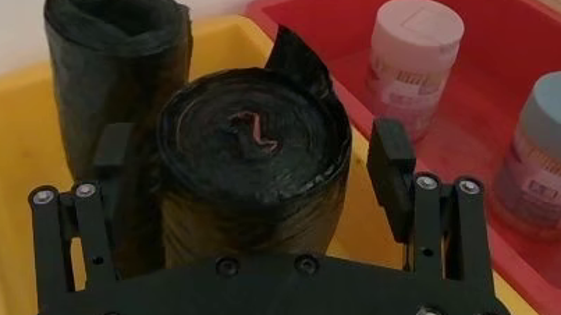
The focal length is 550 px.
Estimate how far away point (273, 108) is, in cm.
15.0
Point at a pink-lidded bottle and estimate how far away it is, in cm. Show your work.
Pixel: (415, 38)
Edge pixels: (370, 53), (447, 78)
Apparent size = sqrt((447 - 370)**2 + (78 - 53)**2) = 81 px
Physical size ~ 4.6 cm
Depth = focal length * physical size / apparent size = 550 * 4.6 / 81 = 31.2 cm
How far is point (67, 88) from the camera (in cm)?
17.8
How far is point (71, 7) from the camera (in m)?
0.176
